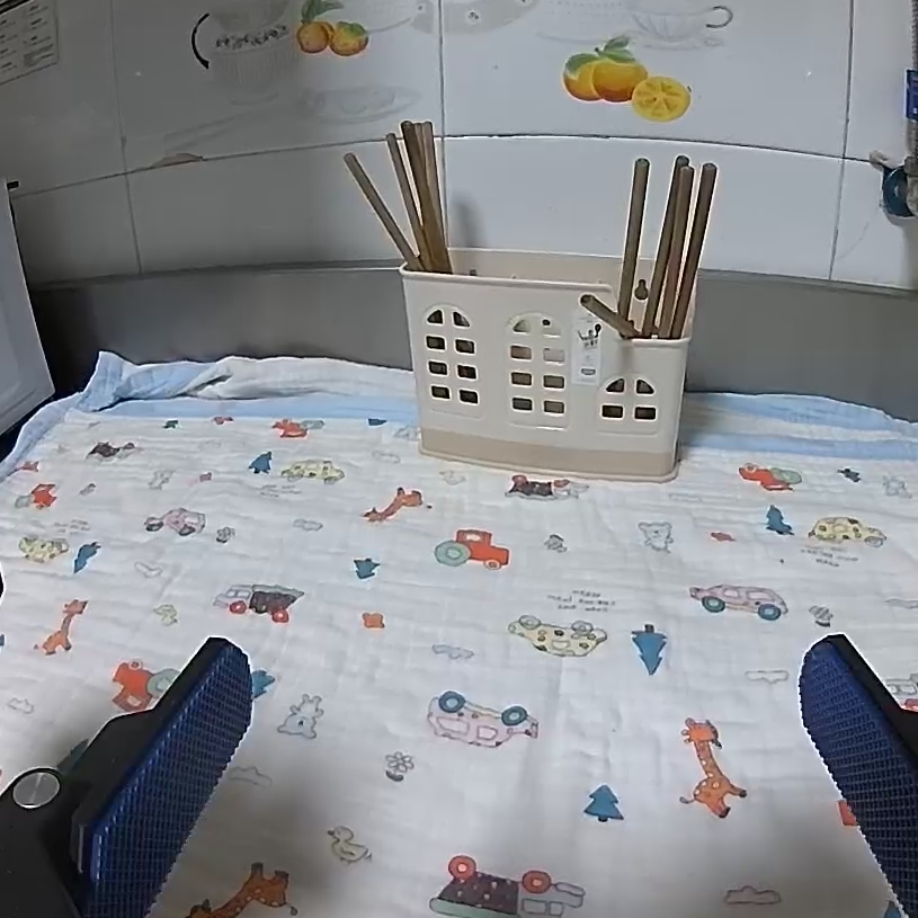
The cream plastic utensil holder at (x=525, y=383) — how wide is it in reality? I need it in cm.
Roughly 18.8 cm.
